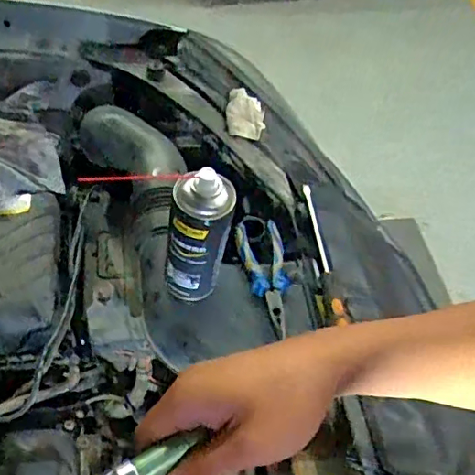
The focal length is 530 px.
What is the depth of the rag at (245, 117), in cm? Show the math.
Opposite edges: (244, 88), (245, 139)
Physical size ≈ 7.7 cm
Size in the image = √((245 − 244)² + (139 − 88)²) = 51 px
Distance from the camera = focal length × physical size / size in the image = 530 × 7.7 / 51 = 80.0 cm
